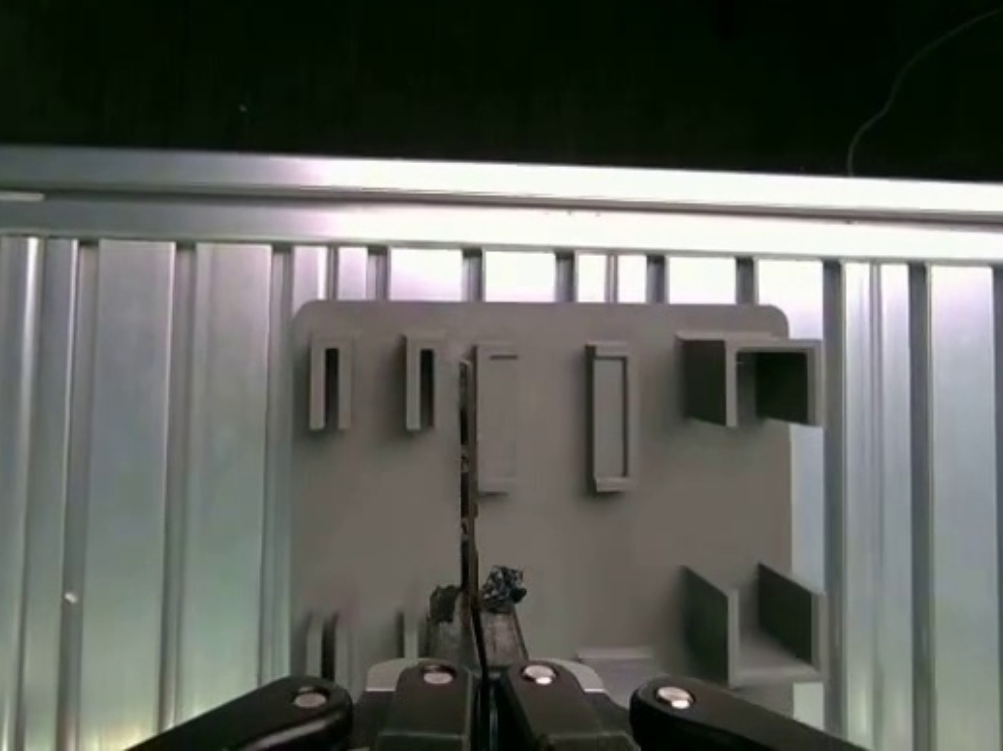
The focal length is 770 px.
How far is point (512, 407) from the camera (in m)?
0.306
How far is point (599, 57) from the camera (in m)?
1.140
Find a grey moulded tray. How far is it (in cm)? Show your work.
Position in the image: (632, 432)
Edges: (292, 496), (788, 500)
Size in the image = √((788 - 292)² + (500 - 496)²) = 496 px
Actual size ≈ 20.6 cm
Distance = focal length × actual size / size in the image = 770 × 20.6 / 496 = 32.0 cm
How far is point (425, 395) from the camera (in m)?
0.298
